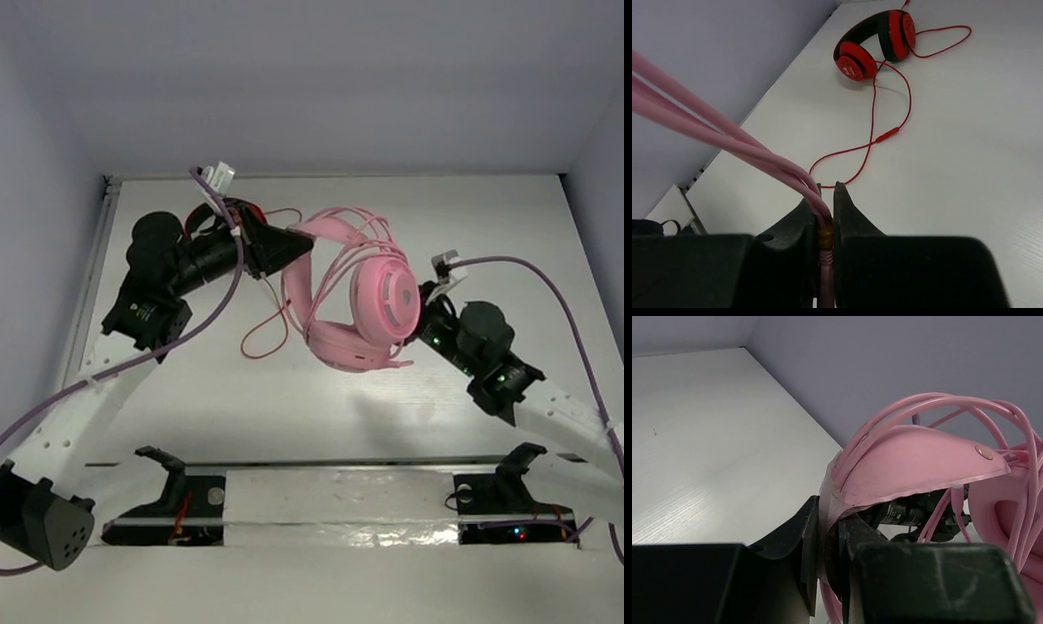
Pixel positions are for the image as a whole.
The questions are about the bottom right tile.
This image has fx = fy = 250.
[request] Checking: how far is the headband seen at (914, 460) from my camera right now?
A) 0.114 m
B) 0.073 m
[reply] A)
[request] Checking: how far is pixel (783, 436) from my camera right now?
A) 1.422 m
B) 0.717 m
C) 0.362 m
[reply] B)
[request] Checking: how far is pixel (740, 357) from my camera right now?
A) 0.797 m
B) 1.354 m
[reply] A)
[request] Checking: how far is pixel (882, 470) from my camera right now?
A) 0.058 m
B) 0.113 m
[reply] B)
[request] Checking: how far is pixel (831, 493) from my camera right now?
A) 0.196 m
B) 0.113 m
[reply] B)
